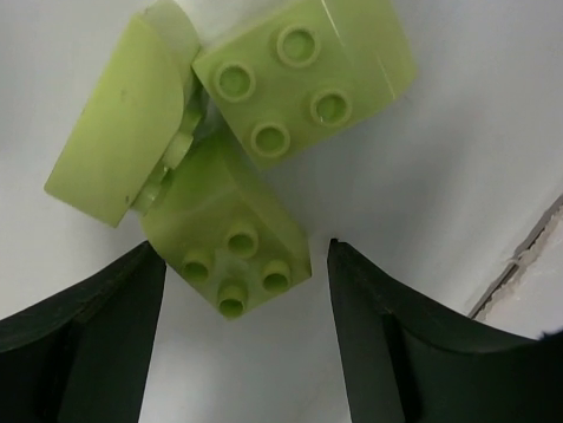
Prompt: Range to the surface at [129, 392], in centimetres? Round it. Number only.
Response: 11

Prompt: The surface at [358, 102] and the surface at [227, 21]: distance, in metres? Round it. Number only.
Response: 0.04

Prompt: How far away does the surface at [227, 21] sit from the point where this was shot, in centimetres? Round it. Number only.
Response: 11

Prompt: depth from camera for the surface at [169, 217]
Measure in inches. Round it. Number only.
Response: 4

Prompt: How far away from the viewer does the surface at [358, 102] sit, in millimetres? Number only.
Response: 108

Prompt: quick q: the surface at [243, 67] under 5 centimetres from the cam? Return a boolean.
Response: false

